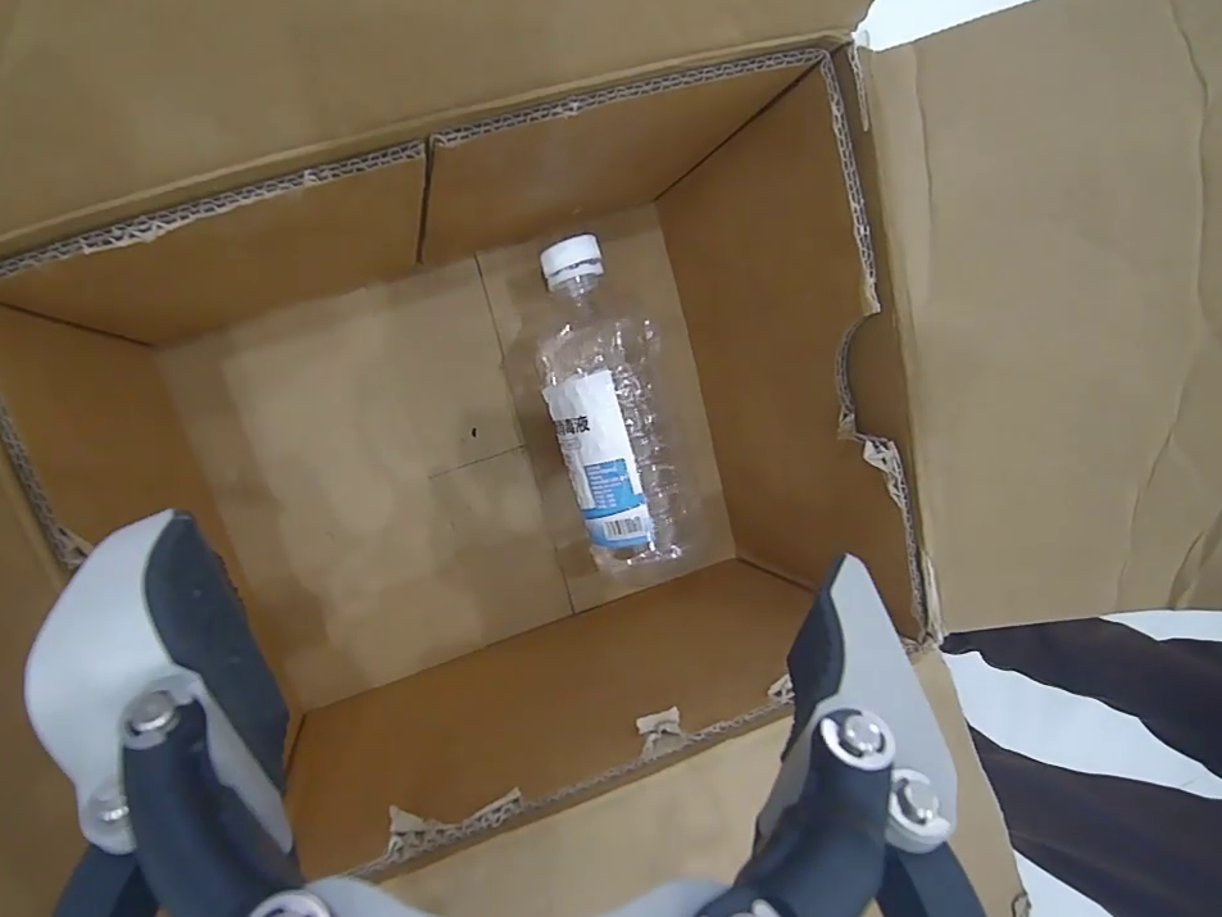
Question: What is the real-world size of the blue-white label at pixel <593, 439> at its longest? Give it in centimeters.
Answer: 9.0 centimeters

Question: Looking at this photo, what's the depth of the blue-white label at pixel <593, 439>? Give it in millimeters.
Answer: 311 millimeters

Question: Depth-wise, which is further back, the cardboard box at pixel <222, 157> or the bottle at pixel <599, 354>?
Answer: the bottle

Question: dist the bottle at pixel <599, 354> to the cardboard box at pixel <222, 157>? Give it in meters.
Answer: 0.188 meters

